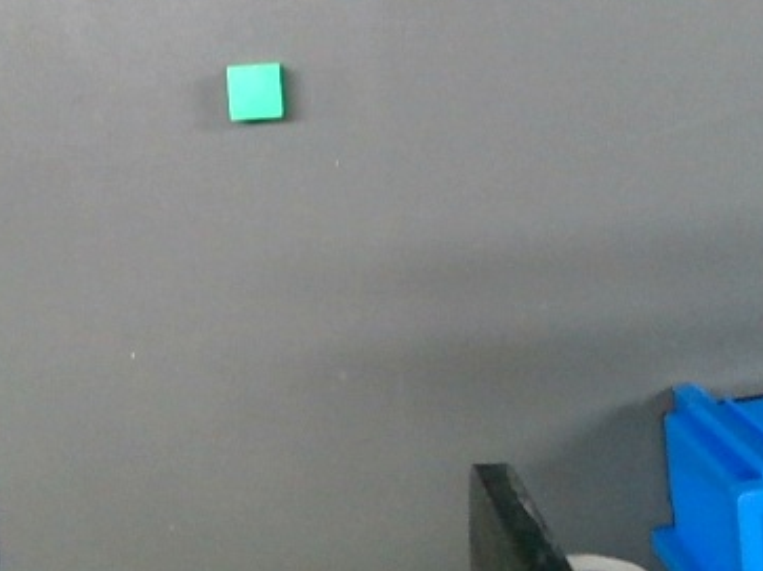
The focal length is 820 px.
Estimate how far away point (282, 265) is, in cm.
60.3
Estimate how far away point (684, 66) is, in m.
0.575
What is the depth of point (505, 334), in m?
0.606
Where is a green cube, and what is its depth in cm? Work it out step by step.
Position in the image: (253, 82)
Edge pixels: (256, 64), (256, 120)
Apparent span = 120 - 64 = 56 px
Real span ≈ 3.9 cm
Depth = focal length × real span / apparent span = 820 × 3.9 / 56 = 57.1 cm
